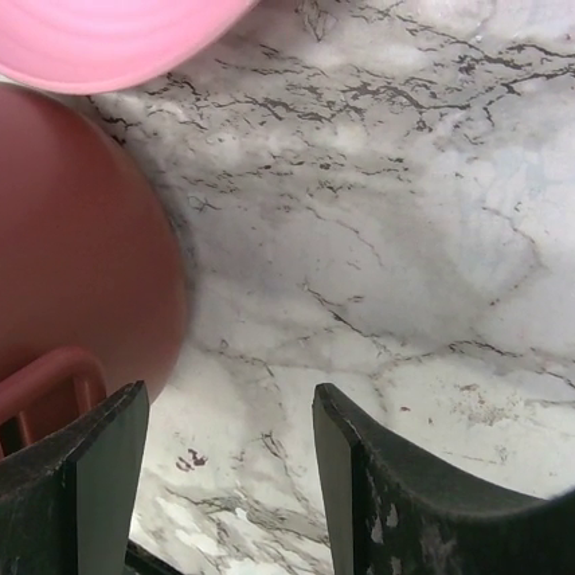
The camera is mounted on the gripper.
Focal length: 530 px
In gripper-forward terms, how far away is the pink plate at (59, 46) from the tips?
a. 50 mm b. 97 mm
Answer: b
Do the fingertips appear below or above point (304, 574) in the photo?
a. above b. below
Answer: a
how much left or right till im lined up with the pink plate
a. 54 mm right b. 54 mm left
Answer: b
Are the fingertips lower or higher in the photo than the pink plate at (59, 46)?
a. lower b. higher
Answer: a
